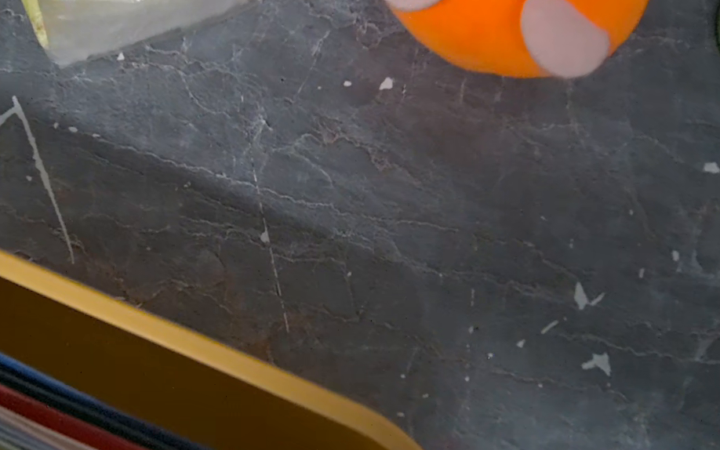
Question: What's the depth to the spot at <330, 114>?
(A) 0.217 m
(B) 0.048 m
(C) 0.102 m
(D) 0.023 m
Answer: A

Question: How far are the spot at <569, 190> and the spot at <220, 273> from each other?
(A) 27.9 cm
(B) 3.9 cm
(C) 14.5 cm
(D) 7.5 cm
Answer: C

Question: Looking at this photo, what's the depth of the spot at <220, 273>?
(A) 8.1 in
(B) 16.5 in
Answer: A

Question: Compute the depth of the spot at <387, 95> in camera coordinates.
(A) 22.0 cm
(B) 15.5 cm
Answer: A

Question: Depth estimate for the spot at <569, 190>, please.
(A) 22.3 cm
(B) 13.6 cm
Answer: A

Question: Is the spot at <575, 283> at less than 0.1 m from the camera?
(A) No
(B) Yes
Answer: A

